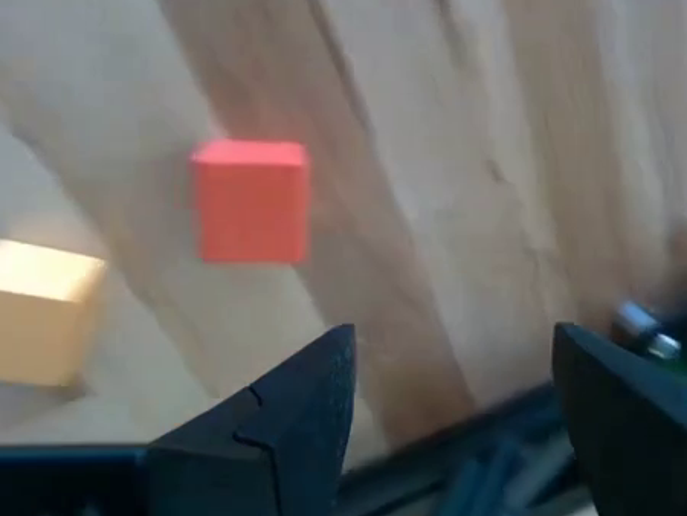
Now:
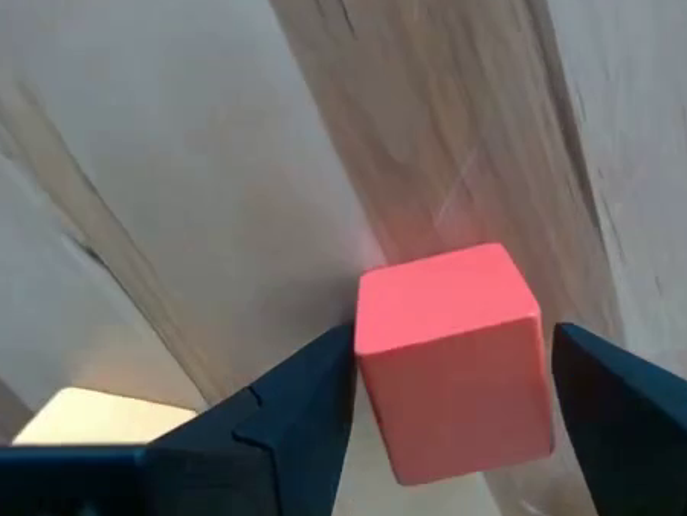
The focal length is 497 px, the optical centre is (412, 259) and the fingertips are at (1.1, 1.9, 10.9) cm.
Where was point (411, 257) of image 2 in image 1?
[238, 137]
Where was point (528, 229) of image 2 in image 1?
[321, 125]
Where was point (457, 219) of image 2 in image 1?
[275, 117]
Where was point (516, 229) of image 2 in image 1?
[314, 125]
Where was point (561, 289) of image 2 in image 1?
[344, 160]
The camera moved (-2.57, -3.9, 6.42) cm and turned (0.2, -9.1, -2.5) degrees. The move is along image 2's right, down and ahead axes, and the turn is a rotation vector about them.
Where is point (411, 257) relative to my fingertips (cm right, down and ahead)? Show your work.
Match in image 1: (238, 137)
Lens distortion: small
Corrected for the turn = (238, 137) rotated by (-0.2, 9.1, 2.5) degrees = (328, 138)
Disparity in y = 138 - 257 = -119 px
Pixels from centre = 138 - 259 = -121 px
Depth = (focal length * move down - pixels from centre * move ahead) / disparity = (497 * (-3.9) - (-121) * 6.42) / (-119) = (-1938.3 - (-776.82)) / (-119) = -1161.48 / (-119) = 9.8 cm
Right of the camera = (x - centre x) * depth / focal length = (411 - 412) * 9.8 / 497 = 0.0 cm
Down from the camera = (y - centre y) * depth / focal length = (257 - 259) * 9.8 / 497 = 0.0 cm
Offset = (right, down, depth) - fingertips = (0.0, 0.0, 9.8) - (1.1, 1.9, 10.9) = (-1.1, -1.9, -1.1) cm
Would closing now pinch that exact spot? no
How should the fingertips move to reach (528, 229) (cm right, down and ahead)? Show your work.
Match in image 1: (321, 125)
Lens distortion: small
Corrected for the turn = (321, 125) rotated by (-0.2, 9.1, 2.5) degrees = (407, 127)
Disparity in x = 407 - 528 = -121 px
Pixels from centre = 407 - 412 = -5 px
Depth = (focal length * move right - pixels from centre * move ahead) / disparity = (497 * (-2.57) - (-5) * 6.42) / (-121) = (-1277.29 - (-32.1)) / (-121) = -1245.19 / (-121) = 10.3 cm
Right of the camera = (x - centre x) * depth / focal length = (528 - 412) * 10.3 / 497 = 2.4 cm
Down from the camera = (y - centre y) * depth / focal length = (229 - 259) * 10.3 / 497 = -0.6 cm
Offset = (right, down, depth) - fingertips = (2.4, -0.6, 10.3) - (1.1, 1.9, 10.9) = (1.3, -2.5, -0.6) cm
Would closing now pinch that exact spot? no
